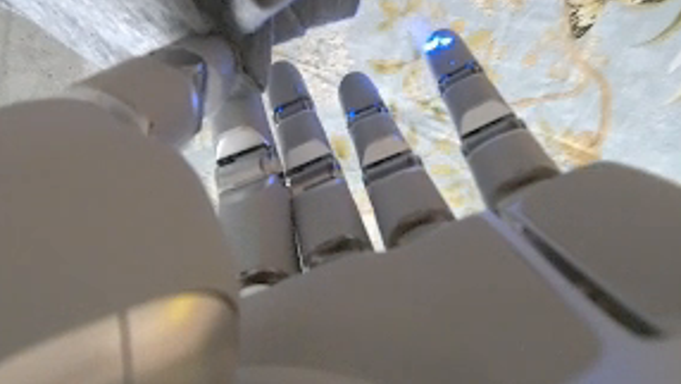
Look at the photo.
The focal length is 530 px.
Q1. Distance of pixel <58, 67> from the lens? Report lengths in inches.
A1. The camera is 36.6 inches from pixel <58, 67>.

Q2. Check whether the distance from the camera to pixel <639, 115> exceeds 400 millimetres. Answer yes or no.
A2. yes

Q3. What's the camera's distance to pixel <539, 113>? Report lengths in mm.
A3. Estimated at 591 millimetres.

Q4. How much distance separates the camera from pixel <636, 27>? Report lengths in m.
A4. Somewhere near 0.536 metres.

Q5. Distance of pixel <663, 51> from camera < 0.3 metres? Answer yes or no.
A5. no

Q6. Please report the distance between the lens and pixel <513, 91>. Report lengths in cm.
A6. About 60.1 centimetres from the camera.

